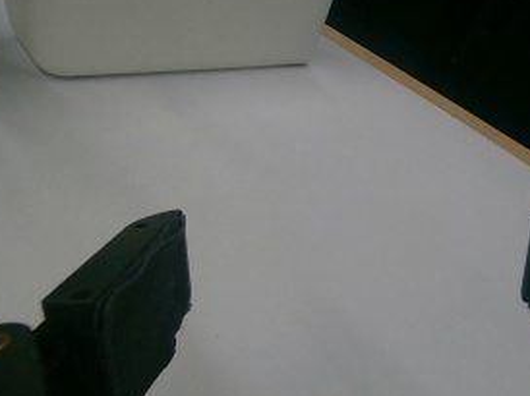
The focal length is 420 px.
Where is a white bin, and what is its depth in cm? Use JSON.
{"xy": [101, 24], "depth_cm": 29.8}
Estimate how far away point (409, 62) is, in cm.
160.7
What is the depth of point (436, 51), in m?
1.564
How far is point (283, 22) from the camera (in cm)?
39.8
